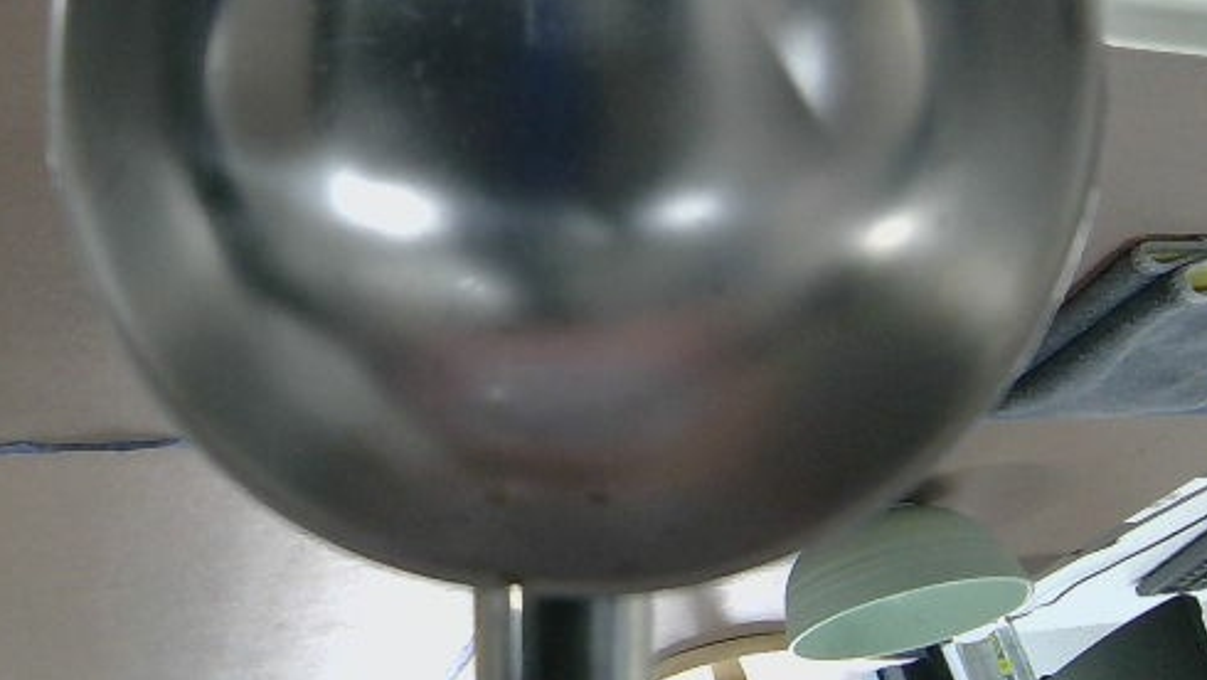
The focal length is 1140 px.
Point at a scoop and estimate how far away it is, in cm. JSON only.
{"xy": [575, 57], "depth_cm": 8.8}
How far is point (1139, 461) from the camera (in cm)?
64.5
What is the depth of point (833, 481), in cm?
9.4
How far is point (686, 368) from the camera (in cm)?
8.9
